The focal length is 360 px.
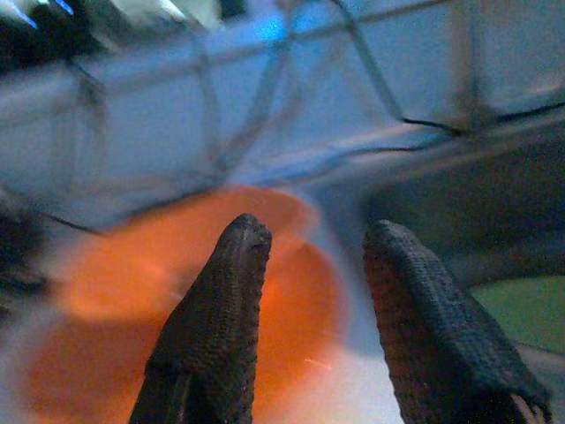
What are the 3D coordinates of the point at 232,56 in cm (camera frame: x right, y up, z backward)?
(-6.9, 21.7, -47.6)

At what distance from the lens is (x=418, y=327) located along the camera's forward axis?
6.4 centimetres

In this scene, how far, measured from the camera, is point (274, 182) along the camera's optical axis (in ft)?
1.787

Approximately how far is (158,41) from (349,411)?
1.488 ft

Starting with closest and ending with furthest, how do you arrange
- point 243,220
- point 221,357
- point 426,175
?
1. point 221,357
2. point 243,220
3. point 426,175

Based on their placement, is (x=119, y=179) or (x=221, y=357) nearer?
(x=221, y=357)

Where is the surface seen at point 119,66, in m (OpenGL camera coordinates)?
(-0.216, 0.199, -0.464)

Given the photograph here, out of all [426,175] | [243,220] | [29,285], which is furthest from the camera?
[426,175]

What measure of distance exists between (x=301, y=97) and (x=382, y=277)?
471 millimetres

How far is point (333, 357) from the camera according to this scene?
0.697 feet

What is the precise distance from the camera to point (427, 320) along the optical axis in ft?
0.203

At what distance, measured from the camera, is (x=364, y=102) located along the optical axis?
52.7 cm

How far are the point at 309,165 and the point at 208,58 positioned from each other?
0.208 metres

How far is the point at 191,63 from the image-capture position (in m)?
0.474

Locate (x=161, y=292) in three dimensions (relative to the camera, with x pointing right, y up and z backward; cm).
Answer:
(-10.6, -6.5, -30.8)

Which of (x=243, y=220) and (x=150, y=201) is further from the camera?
(x=150, y=201)

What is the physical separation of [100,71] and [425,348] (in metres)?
0.527

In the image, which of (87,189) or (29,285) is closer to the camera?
(29,285)

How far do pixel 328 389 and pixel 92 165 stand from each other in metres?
0.478

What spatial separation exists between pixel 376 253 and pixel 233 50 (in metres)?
0.457

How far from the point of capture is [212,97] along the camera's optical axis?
0.497m

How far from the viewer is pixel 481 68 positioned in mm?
529

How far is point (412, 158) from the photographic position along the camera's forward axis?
1.705 feet
